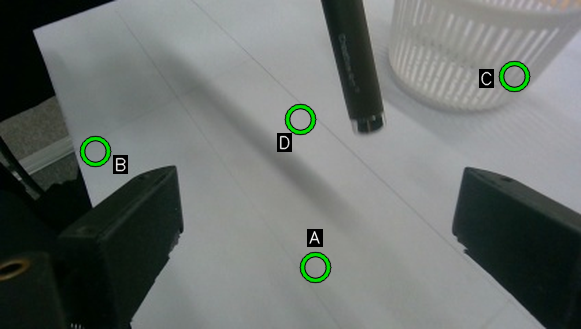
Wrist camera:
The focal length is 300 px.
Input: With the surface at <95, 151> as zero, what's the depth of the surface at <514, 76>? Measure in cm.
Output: -6 centimetres
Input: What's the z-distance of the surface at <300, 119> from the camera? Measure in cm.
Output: 27 centimetres
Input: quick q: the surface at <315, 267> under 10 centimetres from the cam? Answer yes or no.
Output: No
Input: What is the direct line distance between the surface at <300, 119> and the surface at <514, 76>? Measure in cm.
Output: 17 centimetres
